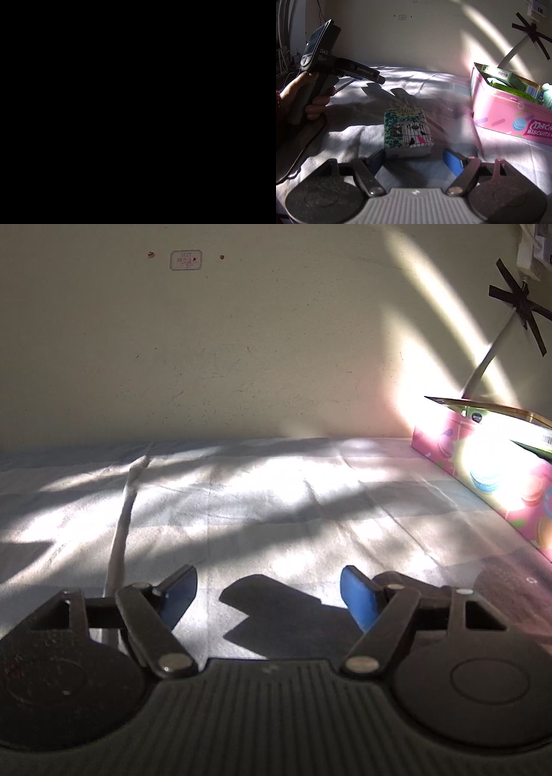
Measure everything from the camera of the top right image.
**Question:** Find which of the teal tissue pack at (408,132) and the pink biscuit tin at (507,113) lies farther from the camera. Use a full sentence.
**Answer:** Between the teal tissue pack at (408,132) and the pink biscuit tin at (507,113), the greater distance from the camera belongs to the pink biscuit tin.

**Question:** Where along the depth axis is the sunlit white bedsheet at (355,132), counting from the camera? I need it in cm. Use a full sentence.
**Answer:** From where the picture was taken, the sunlit white bedsheet at (355,132) is about 18.3 cm away.

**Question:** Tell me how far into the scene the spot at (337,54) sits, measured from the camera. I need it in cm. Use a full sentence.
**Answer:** The camera sees the spot at (337,54) at a depth of 65.5 cm.

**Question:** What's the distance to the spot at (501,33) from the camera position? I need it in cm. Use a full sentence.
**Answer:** The spot at (501,33) lies at roughly 32.8 cm from the camera.

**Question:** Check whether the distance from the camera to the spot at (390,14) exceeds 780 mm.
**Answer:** no

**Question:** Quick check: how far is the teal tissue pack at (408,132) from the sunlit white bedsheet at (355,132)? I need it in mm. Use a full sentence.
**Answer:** The straight-line distance between the teal tissue pack at (408,132) and the sunlit white bedsheet at (355,132) is 92 mm.

